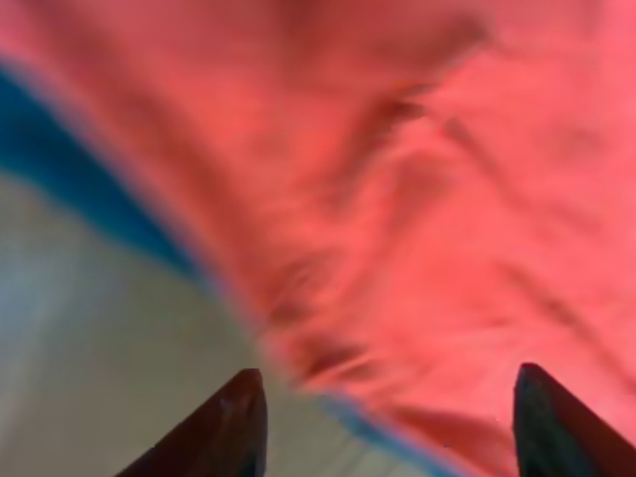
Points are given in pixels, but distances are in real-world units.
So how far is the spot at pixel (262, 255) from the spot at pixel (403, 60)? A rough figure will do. 9cm.
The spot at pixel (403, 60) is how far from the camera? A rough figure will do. 14cm.
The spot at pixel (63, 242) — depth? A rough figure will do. 23cm.
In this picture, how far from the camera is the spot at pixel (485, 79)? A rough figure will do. 13cm.
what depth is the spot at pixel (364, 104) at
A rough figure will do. 15cm.
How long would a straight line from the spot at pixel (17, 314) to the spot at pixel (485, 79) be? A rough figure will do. 23cm.
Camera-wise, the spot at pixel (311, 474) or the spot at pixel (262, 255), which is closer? The spot at pixel (262, 255).
